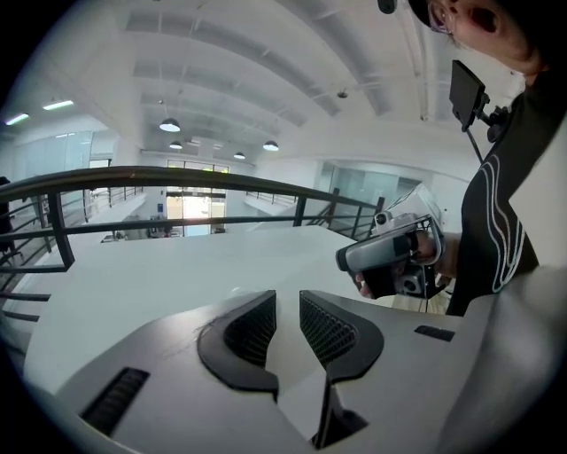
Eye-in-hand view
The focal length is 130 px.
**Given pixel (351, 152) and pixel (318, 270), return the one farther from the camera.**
pixel (351, 152)

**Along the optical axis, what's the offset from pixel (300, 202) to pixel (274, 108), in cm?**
294

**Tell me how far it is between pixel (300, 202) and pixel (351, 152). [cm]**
415

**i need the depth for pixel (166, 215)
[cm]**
601

